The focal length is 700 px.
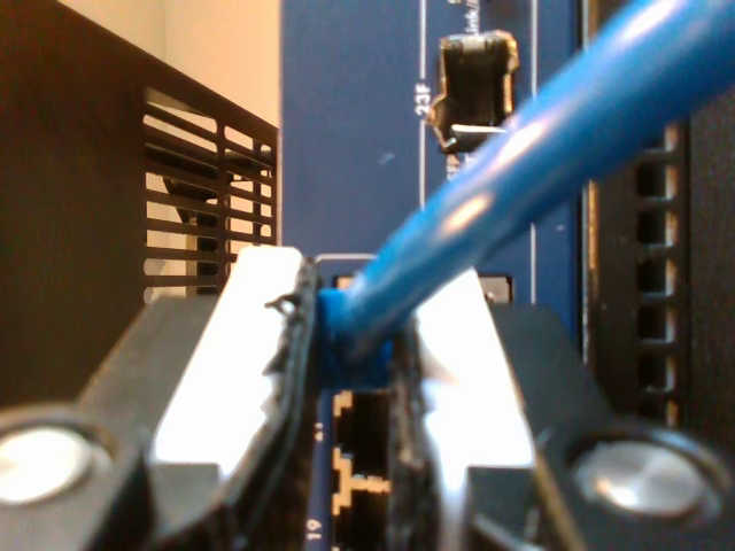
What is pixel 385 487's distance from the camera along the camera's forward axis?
111mm

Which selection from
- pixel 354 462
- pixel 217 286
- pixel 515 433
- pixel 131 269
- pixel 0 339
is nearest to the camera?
pixel 515 433

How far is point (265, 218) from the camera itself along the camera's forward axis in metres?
0.543

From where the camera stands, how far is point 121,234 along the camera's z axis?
34.5 centimetres

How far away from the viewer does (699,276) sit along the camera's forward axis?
90 millimetres

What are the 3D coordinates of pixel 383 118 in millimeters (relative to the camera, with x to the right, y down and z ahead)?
(1, -24, 111)

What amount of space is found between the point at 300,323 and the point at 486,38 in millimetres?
53

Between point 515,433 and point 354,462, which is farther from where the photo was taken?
point 354,462

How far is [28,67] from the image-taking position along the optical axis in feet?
0.913

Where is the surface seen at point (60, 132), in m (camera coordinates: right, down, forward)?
(-0.133, -0.060, 0.298)

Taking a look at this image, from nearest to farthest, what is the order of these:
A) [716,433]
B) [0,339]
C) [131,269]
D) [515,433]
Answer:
[515,433], [716,433], [0,339], [131,269]

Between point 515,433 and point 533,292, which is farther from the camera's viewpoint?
point 533,292

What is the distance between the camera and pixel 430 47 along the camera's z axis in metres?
0.109

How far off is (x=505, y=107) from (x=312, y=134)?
31mm

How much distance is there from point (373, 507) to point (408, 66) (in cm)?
7.0

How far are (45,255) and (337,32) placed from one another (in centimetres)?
22.3

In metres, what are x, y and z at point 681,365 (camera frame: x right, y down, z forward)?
(0.040, 0.012, 0.091)

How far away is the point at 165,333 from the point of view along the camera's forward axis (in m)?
0.085

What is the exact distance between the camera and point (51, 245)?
294 mm

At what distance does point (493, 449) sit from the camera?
6.5cm

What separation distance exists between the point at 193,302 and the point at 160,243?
1.006 feet
